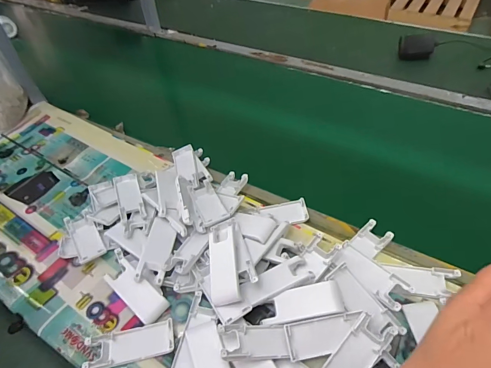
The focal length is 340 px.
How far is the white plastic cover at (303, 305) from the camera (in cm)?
42.1
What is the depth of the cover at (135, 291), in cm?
46.7
